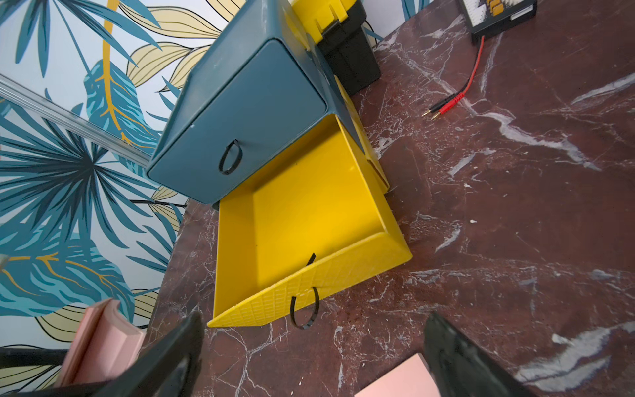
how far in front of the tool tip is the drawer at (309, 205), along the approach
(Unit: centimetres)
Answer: 18.0 cm.
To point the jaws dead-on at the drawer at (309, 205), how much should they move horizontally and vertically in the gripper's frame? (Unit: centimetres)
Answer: 0.5 cm left, 4.7 cm down.
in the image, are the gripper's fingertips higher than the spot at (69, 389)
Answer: Yes.
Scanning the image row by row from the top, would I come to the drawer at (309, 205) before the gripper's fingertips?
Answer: Yes.
